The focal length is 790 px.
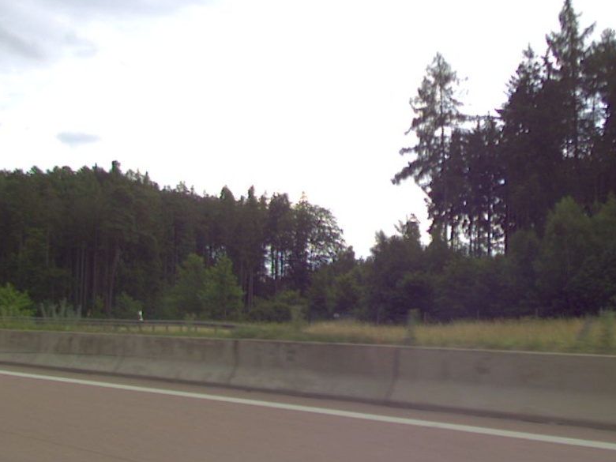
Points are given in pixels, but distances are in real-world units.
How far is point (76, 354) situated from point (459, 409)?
9.98 m

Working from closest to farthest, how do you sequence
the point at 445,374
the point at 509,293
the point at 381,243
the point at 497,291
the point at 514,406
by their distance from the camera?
1. the point at 514,406
2. the point at 445,374
3. the point at 509,293
4. the point at 497,291
5. the point at 381,243

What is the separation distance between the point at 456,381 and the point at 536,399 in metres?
1.23

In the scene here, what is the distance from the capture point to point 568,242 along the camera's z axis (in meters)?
57.8

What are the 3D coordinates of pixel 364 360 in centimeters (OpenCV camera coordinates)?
(84, 185, 1143)

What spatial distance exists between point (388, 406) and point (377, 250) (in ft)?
205

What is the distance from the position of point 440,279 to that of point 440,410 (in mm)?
55560

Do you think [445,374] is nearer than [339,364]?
Yes

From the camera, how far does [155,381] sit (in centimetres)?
1468

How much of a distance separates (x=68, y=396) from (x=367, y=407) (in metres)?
5.22

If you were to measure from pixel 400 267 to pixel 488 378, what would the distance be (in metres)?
60.8

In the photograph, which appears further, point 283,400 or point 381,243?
point 381,243

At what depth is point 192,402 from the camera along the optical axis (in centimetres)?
1179

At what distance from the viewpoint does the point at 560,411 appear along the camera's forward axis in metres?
9.01

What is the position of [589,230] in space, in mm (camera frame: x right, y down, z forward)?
(21380, -66, 58469)

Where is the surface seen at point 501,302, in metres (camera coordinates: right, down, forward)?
(15.93, 5.73, 63.18)

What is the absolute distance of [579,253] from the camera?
57.7m

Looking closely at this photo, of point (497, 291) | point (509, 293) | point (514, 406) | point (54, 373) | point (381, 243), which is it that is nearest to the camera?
point (514, 406)

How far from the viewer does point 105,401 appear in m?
12.0

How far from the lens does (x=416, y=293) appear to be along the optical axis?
66908 millimetres

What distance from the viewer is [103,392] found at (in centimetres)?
1344

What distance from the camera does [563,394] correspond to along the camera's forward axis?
9108 mm

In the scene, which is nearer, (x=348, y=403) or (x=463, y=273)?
(x=348, y=403)
